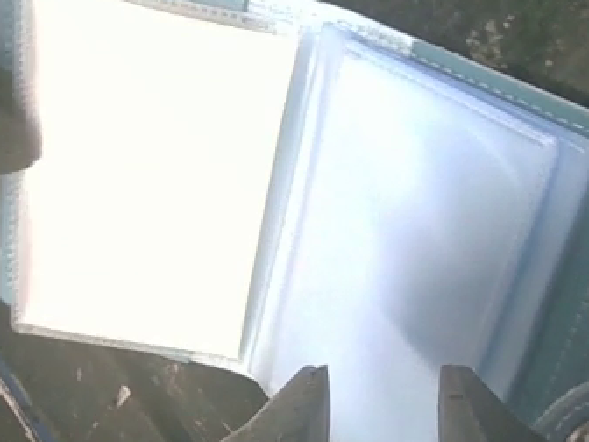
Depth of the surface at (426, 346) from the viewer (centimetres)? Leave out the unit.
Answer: 16.7
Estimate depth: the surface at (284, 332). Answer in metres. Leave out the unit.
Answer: 0.193
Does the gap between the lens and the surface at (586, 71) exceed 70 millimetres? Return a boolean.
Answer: true
